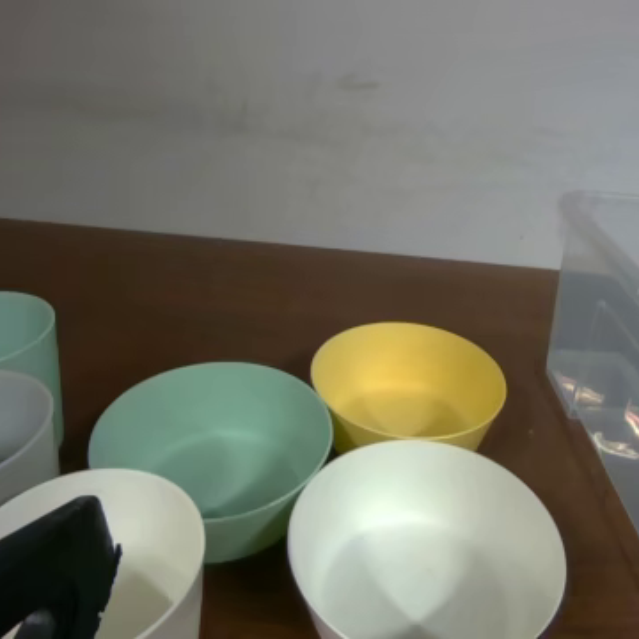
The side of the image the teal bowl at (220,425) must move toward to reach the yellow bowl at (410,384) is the right.
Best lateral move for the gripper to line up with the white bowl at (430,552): right.
